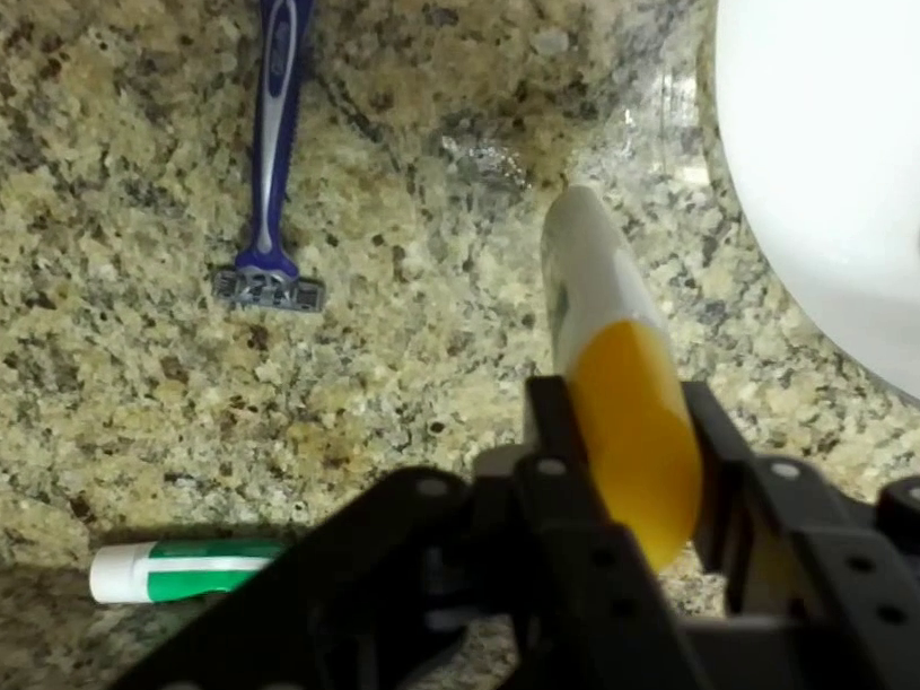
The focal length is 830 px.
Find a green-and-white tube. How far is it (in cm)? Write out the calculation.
Pixel: (169, 569)
Edges: (184, 541), (186, 598)
Size in pixels = √((186 - 184)² + (598 - 541)²) = 57 px
Physical size ≈ 2.3 cm
Depth = focal length · physical size / size in pixels = 830 · 2.3 / 57 = 33.5 cm
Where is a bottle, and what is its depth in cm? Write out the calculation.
Pixel: (606, 326)
Edges: (569, 393), (672, 358)
Size in pixels = √((672 - 569)² + (393 - 358)²) = 109 px
Physical size ≈ 2.1 cm
Depth = focal length · physical size / size in pixels = 830 · 2.1 / 109 = 16.0 cm
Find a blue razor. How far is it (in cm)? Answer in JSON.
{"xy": [260, 281], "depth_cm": 29.1}
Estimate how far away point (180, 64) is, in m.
0.27
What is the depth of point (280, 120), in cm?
25.7
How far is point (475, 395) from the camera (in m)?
0.32
